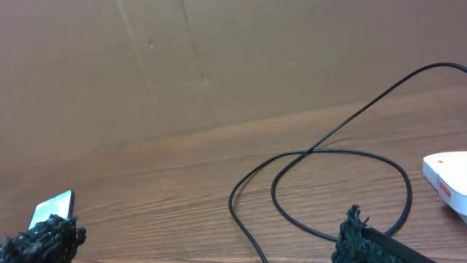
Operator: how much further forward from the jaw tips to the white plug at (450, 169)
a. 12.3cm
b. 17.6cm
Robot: b
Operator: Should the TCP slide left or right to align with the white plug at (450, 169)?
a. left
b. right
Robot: b
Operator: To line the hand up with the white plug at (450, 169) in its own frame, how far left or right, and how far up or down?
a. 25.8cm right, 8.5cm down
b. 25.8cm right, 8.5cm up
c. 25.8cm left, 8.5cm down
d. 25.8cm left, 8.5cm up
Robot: a
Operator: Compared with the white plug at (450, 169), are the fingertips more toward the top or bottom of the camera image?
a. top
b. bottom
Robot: b
